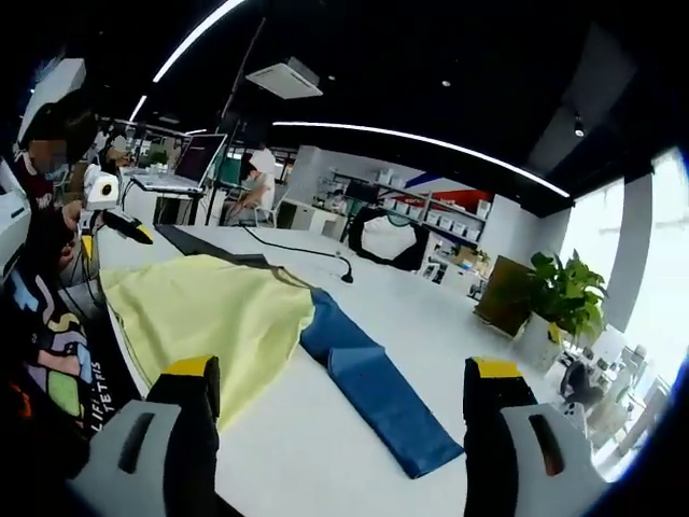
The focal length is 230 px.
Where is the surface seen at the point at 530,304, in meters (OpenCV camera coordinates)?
(0.601, 0.148, 0.528)

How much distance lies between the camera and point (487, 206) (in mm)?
4266

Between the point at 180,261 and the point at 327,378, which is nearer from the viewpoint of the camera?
the point at 327,378

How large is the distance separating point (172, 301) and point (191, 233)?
41.9cm

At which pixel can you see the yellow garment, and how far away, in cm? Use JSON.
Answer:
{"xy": [210, 312], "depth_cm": 29.7}

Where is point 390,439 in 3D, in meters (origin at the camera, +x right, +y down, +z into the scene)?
(0.053, 0.198, 0.184)

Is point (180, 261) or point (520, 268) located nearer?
point (180, 261)

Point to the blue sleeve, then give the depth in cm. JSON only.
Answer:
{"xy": [371, 388], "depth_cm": 26.7}

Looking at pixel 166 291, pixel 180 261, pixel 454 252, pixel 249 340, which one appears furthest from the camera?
pixel 454 252

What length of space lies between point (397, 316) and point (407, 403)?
30.5cm

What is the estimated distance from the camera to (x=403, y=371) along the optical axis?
1.064 feet

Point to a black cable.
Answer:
(312, 253)

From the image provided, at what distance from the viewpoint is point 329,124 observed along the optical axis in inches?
169.90

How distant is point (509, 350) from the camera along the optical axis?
50.4cm

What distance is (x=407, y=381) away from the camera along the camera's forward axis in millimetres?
297

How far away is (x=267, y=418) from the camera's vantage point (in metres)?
0.175

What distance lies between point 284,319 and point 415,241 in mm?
1028

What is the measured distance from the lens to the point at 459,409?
24.8 centimetres

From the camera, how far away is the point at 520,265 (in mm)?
662

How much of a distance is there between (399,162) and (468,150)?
7.919 ft
